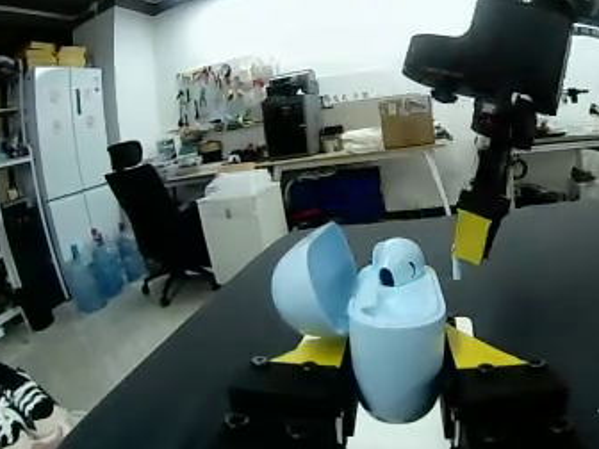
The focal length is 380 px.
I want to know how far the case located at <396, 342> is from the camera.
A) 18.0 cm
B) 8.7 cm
B) 8.7 cm
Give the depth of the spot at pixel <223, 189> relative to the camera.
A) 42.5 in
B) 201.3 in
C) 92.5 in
C) 92.5 in
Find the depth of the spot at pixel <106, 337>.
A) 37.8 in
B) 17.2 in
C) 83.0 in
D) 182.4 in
C) 83.0 in
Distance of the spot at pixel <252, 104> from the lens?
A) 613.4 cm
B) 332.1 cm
B) 332.1 cm
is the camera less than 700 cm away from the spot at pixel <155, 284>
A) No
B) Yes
B) Yes
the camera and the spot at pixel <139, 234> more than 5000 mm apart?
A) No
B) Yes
A) No
